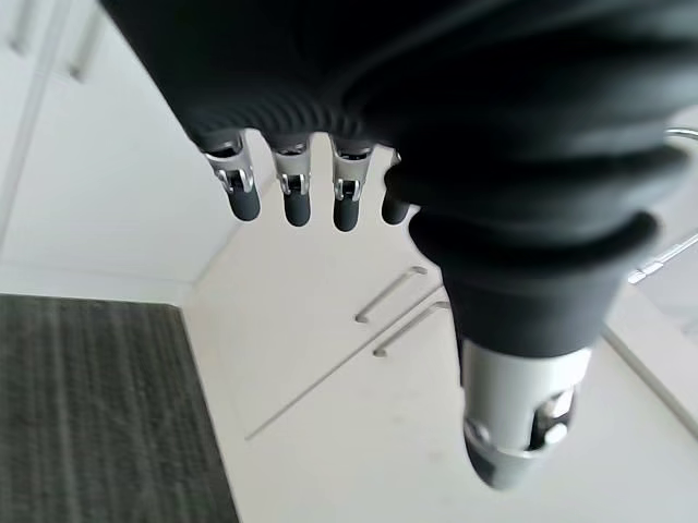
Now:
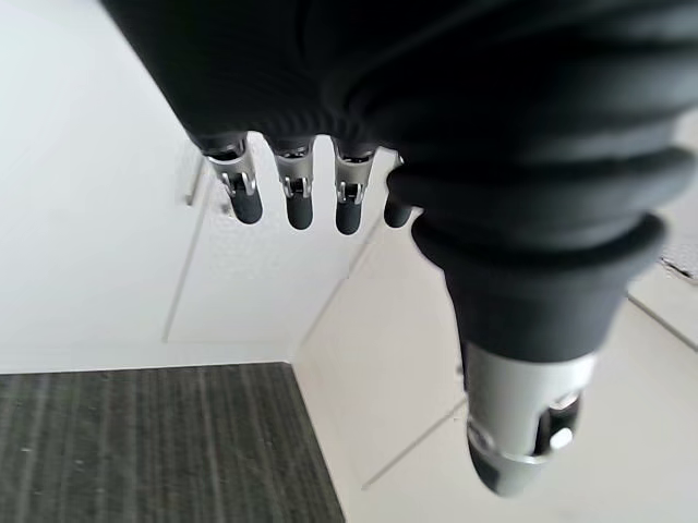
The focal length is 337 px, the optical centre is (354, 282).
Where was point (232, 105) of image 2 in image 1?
on the gripper
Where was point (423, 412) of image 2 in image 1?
[320, 363]
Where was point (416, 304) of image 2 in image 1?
[327, 250]
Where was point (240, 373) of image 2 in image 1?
[109, 311]
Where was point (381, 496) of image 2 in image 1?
[266, 447]
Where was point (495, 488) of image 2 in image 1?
on the gripper
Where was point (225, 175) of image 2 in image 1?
on the gripper
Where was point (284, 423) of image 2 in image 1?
[163, 370]
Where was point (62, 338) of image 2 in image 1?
out of view
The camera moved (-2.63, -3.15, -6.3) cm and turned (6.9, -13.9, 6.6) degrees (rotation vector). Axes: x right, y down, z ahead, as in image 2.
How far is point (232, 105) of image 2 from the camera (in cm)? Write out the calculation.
Same point in image 1: it moves with the camera, so can't triangulate
Depth ≈ 7.2 cm
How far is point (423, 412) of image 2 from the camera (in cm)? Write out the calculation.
Same point in image 1: (320, 363)
Lens distortion: small
Corrected for the turn = (320, 363) rotated by (-6.9, 13.9, -6.6) degrees = (415, 407)
Shift in x = 415 - 423 = -8 px, too small to triangulate
Depth ≈ 64.0 cm
